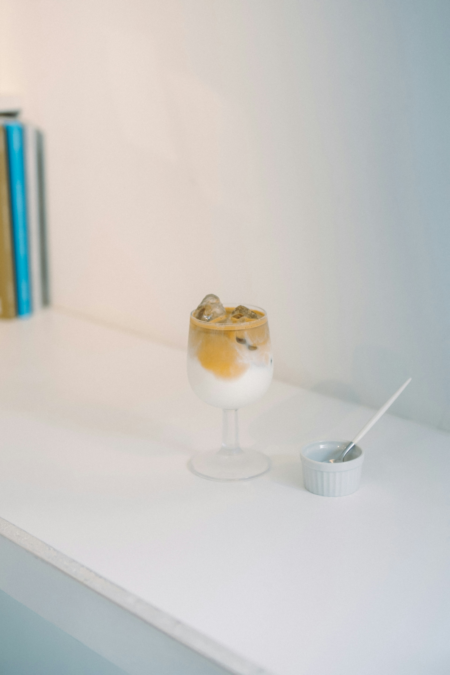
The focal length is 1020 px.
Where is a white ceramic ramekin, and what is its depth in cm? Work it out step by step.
Pixel: (330, 472)
Edges: (301, 460), (360, 477)
Apparent size = √((360 - 301)² + (477 - 460)²) = 61 px
True size ≈ 5.2 cm
Distance = focal length × true size / apparent size = 1020 × 5.2 / 61 = 87.0 cm
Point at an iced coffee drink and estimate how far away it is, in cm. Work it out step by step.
Pixel: (229, 378)
Edges: (227, 305), (232, 479)
Apparent size = √((232 - 227)² + (479 - 305)²) = 174 px
True size ≈ 15.0 cm
Distance = focal length × true size / apparent size = 1020 × 15.0 / 174 = 87.9 cm
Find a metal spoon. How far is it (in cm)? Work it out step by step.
Pixel: (370, 424)
Edges: (334, 463), (411, 377)
Apparent size = √((411 - 334)² + (463 - 377)²) = 115 px
True size ≈ 10.2 cm
Distance = focal length × true size / apparent size = 1020 × 10.2 / 115 = 90.5 cm
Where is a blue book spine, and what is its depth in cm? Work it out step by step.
Pixel: (19, 214)
Edges: (13, 123), (24, 313)
Apparent size = √((24 - 13)² + (313 - 123)²) = 190 px
True size ≈ 24.3 cm
Distance = focal length × true size / apparent size = 1020 × 24.3 / 190 = 130.5 cm
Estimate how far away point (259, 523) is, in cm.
83.2
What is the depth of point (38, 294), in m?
1.377
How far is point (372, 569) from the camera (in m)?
0.777
